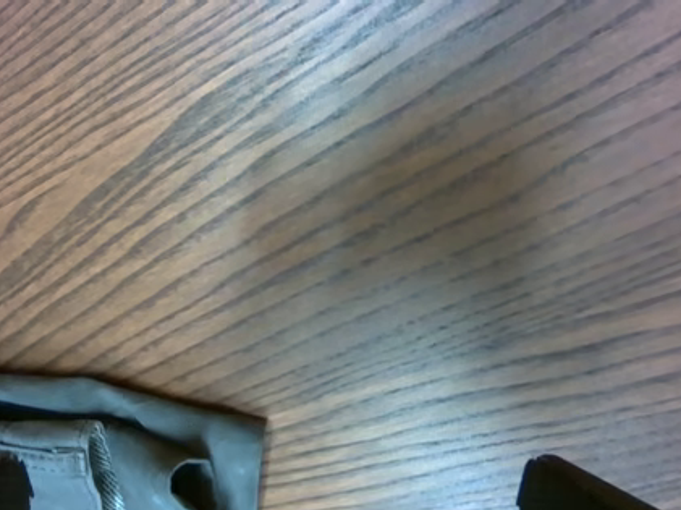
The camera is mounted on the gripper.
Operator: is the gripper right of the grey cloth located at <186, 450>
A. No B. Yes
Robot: B.
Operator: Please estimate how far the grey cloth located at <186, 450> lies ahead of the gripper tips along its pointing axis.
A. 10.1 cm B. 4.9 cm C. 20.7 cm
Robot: A.
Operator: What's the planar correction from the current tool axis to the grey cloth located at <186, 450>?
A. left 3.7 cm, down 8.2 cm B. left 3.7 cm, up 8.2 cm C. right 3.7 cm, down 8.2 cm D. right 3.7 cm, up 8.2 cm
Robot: A.
